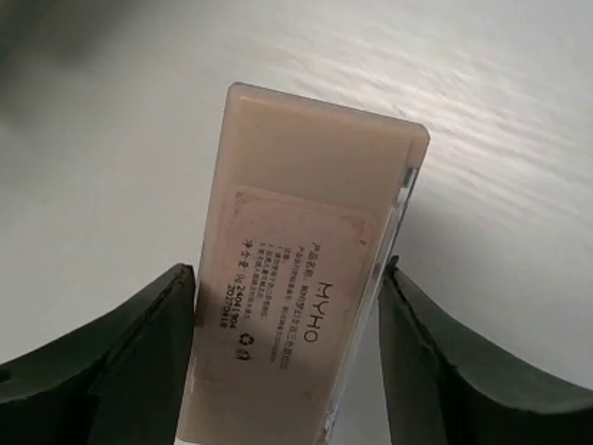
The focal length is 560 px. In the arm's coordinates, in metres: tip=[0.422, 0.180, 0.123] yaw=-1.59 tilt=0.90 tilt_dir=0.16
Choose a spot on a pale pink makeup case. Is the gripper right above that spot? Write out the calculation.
Pale pink makeup case: at (307, 267)
Spot straight below the gripper: (288, 279)
Offset right in the image ≈ 0.009 m
Offset up in the image ≈ 0.005 m
Image right, in the arm's axes = (cos(yaw), sin(yaw)) = (cos(-1.59), sin(-1.59)) = (-0.019, -1.000)
Image up, in the arm's axes = (-sin(yaw), cos(yaw)) = (1.000, -0.019)
Move = offset right * image right + offset up * image up = 0.009 * (-0.019, -1.000) + 0.005 * (1.000, -0.019) = (0.005, -0.009) m
Goal = tip + move = (0.422, 0.180) + (0.005, -0.009) = (0.427, 0.171) m
Distance to move = sqrt(0.005^2 + (-0.009)^2) = 0.010 m
Lined up (within 0.02 m)? 0.010 < 0.02, so yes
